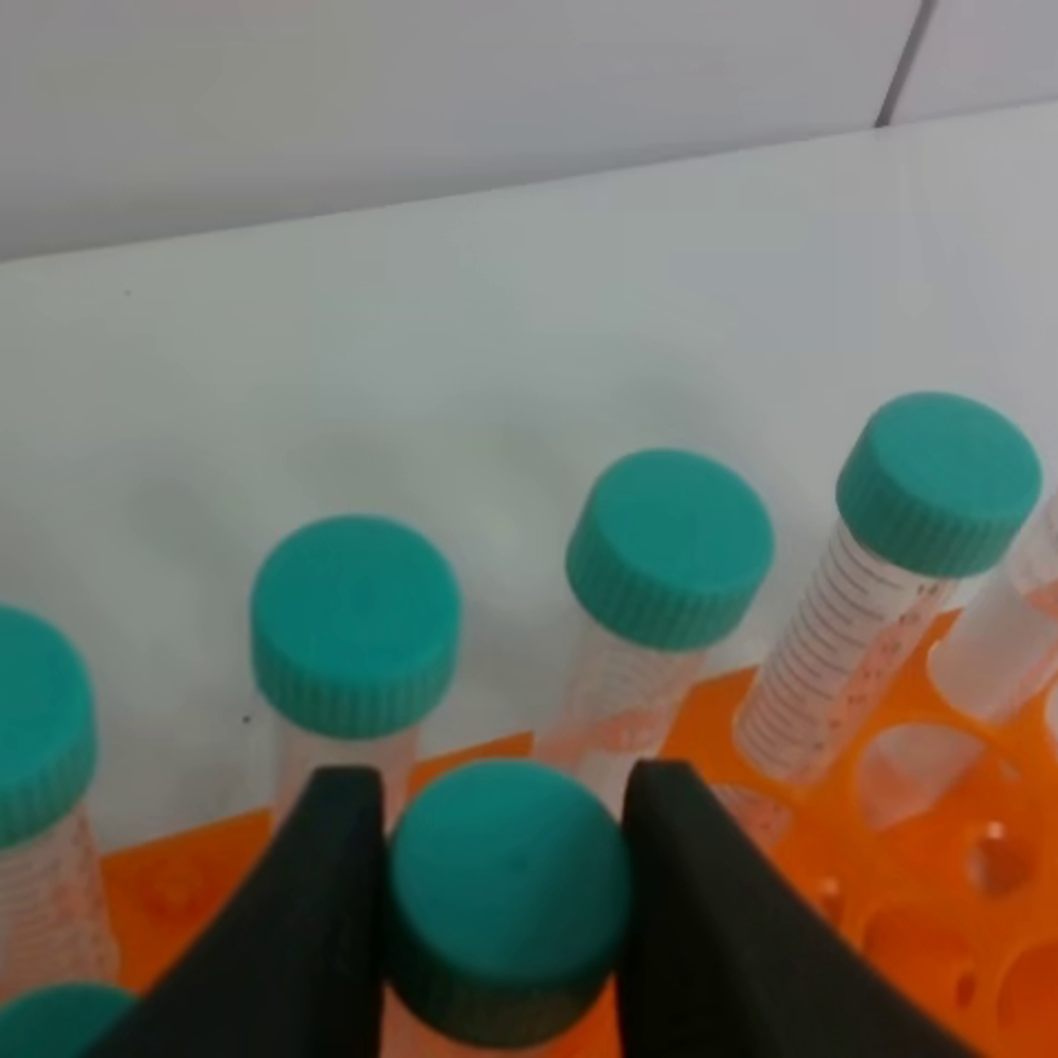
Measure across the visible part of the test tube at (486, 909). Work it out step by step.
Physical size ≈ 1.9 cm
Endpoints: (389, 909), (627, 909)
Size in pixels = 627 − 389 = 238 px
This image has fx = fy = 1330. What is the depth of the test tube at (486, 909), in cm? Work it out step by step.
Distance from the camera = focal length × physical size / size in pixels = 1330 × 1.9 / 238 = 10.6 cm
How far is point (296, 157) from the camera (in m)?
0.347
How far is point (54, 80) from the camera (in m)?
0.304
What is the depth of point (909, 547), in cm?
14.0
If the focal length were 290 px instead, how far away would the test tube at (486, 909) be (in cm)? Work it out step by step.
Distance from the camera = focal length × physical size / size in pixels = 290 × 1.9 / 238 = 2.3 cm
